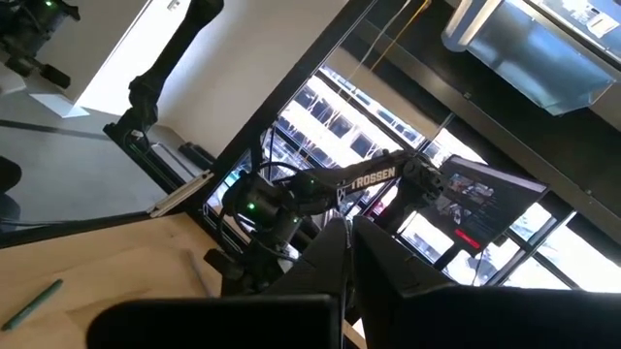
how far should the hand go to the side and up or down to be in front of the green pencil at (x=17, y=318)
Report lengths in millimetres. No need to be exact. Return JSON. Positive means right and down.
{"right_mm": -298, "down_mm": 180}
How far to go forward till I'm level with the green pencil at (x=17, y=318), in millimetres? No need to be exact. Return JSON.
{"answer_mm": 137}
